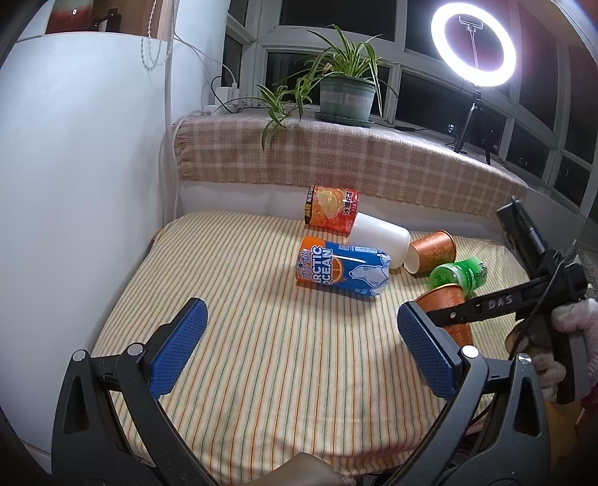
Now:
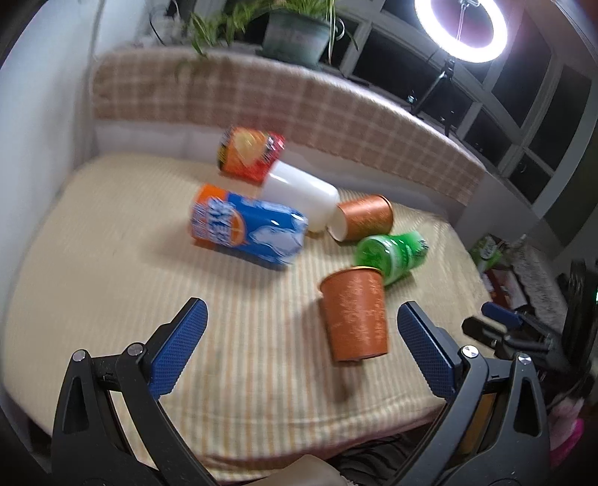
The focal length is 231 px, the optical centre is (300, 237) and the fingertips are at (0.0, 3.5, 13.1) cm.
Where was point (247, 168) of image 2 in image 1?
[331, 220]
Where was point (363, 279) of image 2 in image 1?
[453, 294]
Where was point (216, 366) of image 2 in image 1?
[326, 378]
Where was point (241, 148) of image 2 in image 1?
[324, 204]
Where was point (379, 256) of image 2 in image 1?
[449, 280]
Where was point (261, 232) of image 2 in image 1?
[356, 269]
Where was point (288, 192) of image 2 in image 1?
[369, 237]
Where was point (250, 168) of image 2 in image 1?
[334, 220]
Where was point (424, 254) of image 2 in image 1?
[484, 274]
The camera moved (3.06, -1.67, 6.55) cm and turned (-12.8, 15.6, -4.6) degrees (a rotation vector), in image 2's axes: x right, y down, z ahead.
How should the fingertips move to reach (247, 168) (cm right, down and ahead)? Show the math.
Same point in image 1: (331, 220)
Lens distortion: too large to triangulate
Depth ≈ 33.7 cm
Right of the camera ≈ -8.0 cm
Down from the camera ≈ -10.6 cm
Offset = (right, down, depth) − fingertips = (-8.0, -10.6, 33.7) − (0.0, 3.5, 13.1) = (-8.0, -14.1, 20.6) cm
Between the fingers? no
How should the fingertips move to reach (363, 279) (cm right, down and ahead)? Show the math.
Same point in image 1: (453, 294)
Lens distortion: too large to triangulate
Depth ≈ 21.2 cm
Right of the camera ≈ 6.0 cm
Down from the camera ≈ 4.0 cm
Offset = (right, down, depth) − fingertips = (6.0, 4.0, 21.2) − (0.0, 3.5, 13.1) = (6.0, 0.5, 8.1) cm
Between the fingers? no
